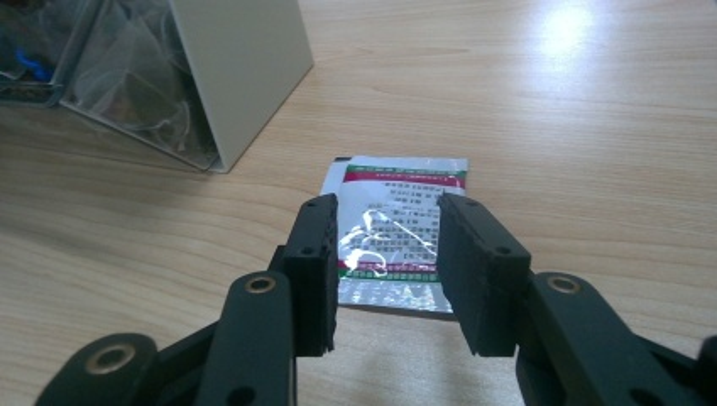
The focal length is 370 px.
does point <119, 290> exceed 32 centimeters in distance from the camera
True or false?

false

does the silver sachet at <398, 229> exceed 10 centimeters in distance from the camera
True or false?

true

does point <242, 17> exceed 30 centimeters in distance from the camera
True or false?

false

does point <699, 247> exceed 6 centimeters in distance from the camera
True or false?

true

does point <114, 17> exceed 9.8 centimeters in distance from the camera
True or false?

true

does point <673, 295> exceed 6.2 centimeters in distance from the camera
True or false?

true

